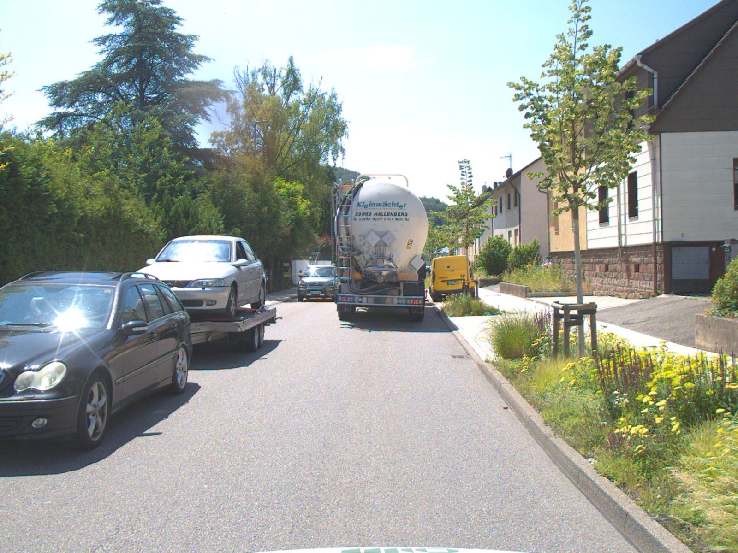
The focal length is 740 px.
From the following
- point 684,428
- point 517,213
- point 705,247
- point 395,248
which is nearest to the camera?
point 684,428

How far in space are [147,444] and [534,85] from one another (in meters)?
6.74

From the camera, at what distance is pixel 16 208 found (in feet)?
43.0

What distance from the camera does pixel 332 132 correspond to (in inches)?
2035

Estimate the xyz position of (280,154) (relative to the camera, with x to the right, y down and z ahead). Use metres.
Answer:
(-6.13, -8.10, 51.50)

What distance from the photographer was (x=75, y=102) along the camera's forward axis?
42.0m

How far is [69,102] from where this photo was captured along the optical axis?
4449cm

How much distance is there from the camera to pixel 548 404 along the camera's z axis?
303 inches

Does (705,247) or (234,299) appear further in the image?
(705,247)

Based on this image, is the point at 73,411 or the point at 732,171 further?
the point at 732,171

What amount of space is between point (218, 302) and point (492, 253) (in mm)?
40967

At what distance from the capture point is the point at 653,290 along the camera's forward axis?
2355 cm

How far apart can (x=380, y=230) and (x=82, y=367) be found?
519 inches

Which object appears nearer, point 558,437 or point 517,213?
point 558,437

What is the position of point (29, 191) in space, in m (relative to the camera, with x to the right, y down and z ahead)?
(-6.07, -1.44, 13.25)

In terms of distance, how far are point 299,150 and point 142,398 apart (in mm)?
45508

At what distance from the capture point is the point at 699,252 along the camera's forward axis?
22262mm

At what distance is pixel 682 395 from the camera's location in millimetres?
5759

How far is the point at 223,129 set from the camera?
53.1 m

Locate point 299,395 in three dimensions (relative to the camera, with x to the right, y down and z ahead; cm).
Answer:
(-83, 136, 893)

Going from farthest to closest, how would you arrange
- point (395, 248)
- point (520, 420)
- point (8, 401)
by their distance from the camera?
point (395, 248)
point (520, 420)
point (8, 401)

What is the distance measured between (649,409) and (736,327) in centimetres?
708

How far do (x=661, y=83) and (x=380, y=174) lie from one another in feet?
37.0
